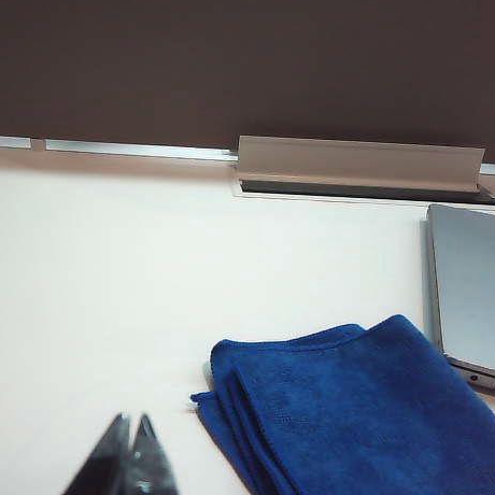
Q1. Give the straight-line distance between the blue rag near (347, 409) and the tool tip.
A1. I'd put it at 24.9cm.

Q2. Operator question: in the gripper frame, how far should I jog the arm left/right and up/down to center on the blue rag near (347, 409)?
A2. You'd move 11.2cm right and 16.2cm down.

